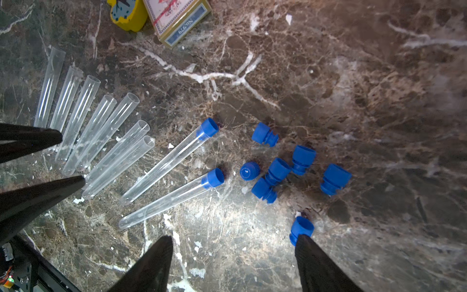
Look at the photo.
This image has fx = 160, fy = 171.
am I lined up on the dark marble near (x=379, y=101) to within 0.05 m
No.
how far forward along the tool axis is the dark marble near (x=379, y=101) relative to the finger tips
Around 6.0 cm to go.
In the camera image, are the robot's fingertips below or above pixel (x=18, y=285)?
The robot's fingertips appear above pixel (x=18, y=285) in the camera image.
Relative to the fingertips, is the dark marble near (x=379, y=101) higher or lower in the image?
The dark marble near (x=379, y=101) is higher in the image.
